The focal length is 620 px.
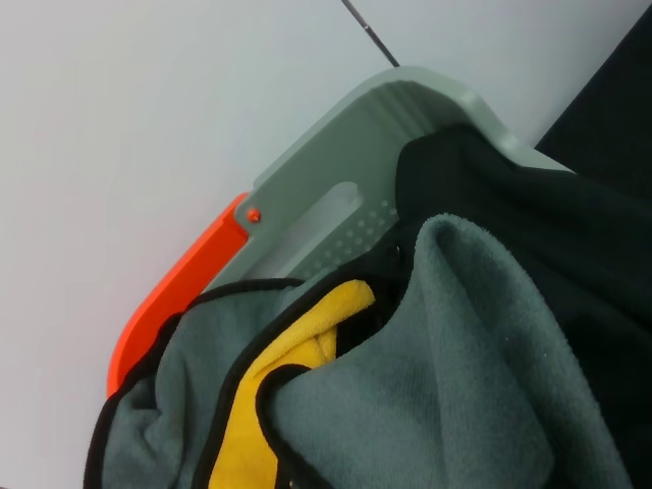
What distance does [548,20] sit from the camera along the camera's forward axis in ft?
1.749

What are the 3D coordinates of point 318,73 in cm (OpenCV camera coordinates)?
(-0.1, -13.5, 48.1)

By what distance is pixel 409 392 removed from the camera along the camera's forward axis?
0.239 m

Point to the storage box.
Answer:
[336, 204]

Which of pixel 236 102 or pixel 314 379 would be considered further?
pixel 236 102

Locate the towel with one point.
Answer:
(458, 377)

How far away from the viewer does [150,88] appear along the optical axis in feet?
1.474

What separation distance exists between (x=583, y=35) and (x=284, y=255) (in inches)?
13.70

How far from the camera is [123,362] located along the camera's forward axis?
33.8 cm

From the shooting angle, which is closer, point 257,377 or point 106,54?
point 257,377

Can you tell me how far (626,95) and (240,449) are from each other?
41.0cm

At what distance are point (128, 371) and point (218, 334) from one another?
0.051 m

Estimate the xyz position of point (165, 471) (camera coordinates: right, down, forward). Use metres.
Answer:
(-0.073, 0.107, 0.298)

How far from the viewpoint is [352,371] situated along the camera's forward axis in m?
0.257

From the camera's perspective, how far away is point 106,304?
0.449 m

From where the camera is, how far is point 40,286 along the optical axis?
436 mm

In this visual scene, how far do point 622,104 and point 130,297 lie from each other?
0.409m

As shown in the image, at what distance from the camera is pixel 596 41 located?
1.784 ft

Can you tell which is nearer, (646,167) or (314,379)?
(314,379)
